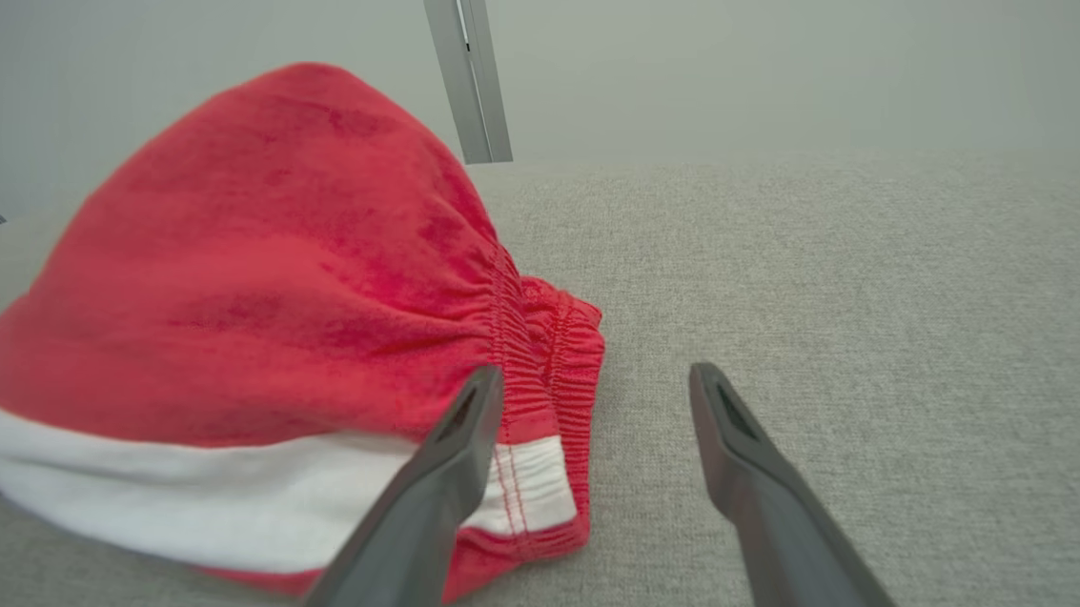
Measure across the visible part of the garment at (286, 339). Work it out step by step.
Real size ≈ 13.3 cm
Edges: (266, 586), (310, 63)
Size in the image = √((310 − 266)² + (586 − 63)²) = 525 px
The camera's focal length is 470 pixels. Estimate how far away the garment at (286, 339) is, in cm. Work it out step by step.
Depth = focal length × real size / size in the image = 470 × 13.3 / 525 = 11.9 cm
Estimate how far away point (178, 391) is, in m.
0.10
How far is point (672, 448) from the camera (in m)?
0.15
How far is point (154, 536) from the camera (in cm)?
10.7
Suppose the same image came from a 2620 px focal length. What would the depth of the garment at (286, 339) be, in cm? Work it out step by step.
Depth = focal length × real size / size in the image = 2620 × 13.3 / 525 = 66.4 cm
